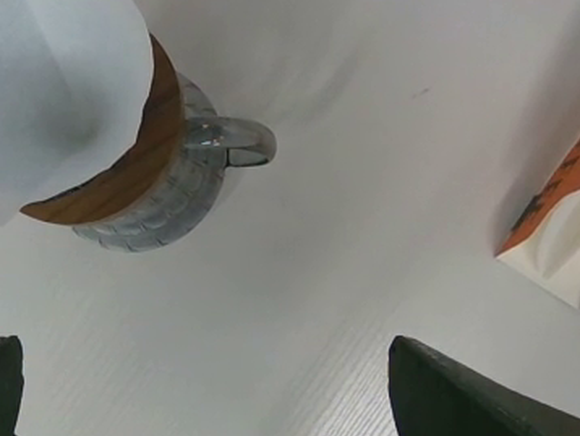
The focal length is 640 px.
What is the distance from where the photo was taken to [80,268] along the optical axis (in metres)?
0.378

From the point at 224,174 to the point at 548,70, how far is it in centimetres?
19.2

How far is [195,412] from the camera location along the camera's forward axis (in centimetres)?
37.1

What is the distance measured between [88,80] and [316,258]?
6.80 inches

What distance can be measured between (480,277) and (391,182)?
75mm

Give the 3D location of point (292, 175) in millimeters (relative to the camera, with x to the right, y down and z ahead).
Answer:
(0, -24, 382)

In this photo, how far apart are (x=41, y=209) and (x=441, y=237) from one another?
22.4cm

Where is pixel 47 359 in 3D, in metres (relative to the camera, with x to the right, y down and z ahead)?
(-0.151, 0.087, 0.374)

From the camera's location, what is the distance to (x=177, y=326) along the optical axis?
0.375m

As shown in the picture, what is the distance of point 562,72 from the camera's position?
38.6 centimetres

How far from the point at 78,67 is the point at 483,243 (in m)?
0.243

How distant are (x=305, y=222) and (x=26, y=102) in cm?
17.4

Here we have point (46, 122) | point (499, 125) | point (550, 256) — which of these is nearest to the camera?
point (46, 122)

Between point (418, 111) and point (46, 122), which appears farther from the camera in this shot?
point (418, 111)

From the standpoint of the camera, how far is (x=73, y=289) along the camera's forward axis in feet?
1.238

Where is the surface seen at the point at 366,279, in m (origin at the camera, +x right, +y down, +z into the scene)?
(0.044, 0.037, 0.377)

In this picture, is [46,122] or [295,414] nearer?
[46,122]

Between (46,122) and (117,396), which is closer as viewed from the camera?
(46,122)

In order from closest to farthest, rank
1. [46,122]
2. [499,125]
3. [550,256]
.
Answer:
[46,122], [550,256], [499,125]

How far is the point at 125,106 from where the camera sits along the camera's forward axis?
22.4 cm

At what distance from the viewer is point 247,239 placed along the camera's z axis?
37.9 centimetres

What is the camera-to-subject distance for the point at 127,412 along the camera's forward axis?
0.371m

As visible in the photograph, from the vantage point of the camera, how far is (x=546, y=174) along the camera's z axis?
0.381 meters
